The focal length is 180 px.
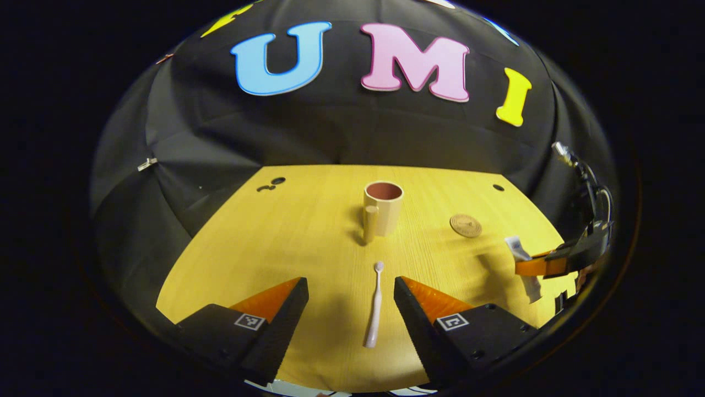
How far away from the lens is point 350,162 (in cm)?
63.8

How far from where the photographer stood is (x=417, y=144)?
55.5 centimetres

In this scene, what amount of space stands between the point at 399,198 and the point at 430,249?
13.9 centimetres

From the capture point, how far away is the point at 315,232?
369 millimetres

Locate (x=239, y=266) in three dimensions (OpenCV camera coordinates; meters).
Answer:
(-0.222, 0.143, 0.277)

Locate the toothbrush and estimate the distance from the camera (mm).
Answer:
[377, 304], 228 mm

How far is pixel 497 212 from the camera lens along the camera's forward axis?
41.7 cm

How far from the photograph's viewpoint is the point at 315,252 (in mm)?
322

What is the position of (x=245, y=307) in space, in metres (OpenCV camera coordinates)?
(-0.070, 0.079, 0.080)

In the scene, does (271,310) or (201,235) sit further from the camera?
(201,235)

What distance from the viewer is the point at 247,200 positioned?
1.547 ft

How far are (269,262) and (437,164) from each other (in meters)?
0.664

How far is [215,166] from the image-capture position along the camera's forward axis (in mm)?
536

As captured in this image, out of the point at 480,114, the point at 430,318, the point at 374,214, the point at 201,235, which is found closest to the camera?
the point at 430,318

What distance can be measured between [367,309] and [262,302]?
19.0 cm

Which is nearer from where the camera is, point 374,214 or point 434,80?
point 374,214

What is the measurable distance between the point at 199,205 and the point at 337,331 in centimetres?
74.6

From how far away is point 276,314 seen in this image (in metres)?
0.080
